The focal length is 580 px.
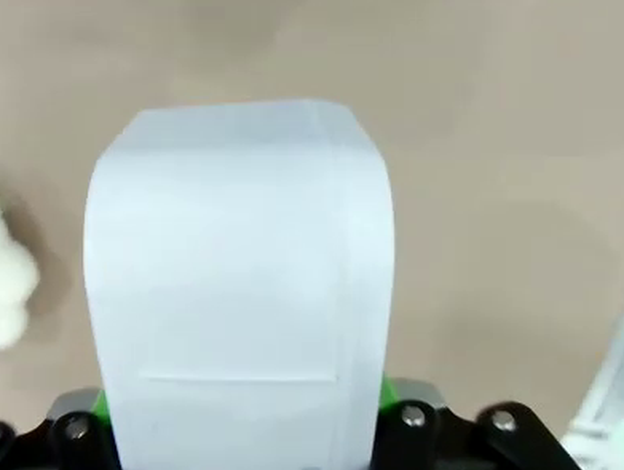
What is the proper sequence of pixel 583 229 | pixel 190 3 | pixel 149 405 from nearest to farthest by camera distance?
pixel 149 405 < pixel 190 3 < pixel 583 229

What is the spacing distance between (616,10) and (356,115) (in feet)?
0.61

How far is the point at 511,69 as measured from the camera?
0.32 m

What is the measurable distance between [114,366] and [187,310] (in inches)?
0.67

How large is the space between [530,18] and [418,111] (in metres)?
0.09

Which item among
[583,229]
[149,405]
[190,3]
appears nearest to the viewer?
[149,405]

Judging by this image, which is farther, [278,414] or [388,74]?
[388,74]

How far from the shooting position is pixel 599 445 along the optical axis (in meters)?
0.52

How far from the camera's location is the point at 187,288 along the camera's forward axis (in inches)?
3.37

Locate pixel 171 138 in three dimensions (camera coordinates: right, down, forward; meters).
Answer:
(-0.023, -0.016, 0.093)

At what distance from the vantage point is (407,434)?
0.338 ft

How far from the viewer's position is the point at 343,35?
31.5 cm

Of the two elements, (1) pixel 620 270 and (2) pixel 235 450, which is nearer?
(2) pixel 235 450

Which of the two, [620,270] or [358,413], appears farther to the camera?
[620,270]

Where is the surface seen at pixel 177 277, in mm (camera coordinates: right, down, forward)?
(-20, 6, 85)

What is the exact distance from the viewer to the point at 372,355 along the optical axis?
93 mm

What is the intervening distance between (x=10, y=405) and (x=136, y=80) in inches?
9.24

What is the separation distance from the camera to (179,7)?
1.011 ft

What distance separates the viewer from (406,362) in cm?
34.9

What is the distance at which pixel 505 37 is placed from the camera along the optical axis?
0.32m

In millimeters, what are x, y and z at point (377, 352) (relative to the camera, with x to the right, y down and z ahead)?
(11, 19, 93)

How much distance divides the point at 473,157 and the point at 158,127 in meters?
0.26

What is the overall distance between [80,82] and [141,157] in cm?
26.3
